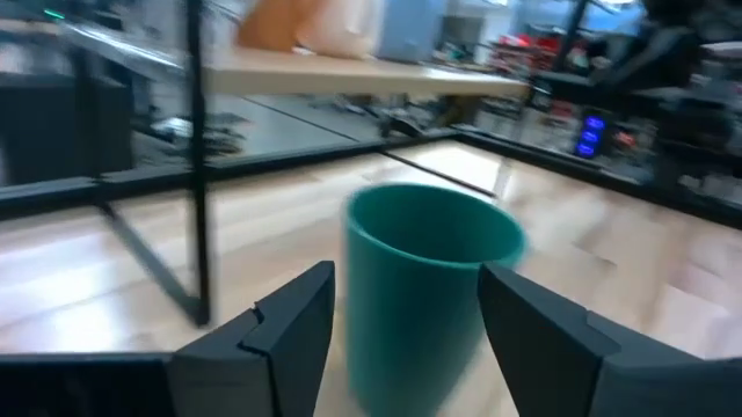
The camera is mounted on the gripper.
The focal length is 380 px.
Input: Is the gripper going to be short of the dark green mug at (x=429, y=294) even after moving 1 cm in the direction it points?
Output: yes
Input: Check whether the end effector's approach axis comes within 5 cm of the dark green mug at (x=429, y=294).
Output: yes
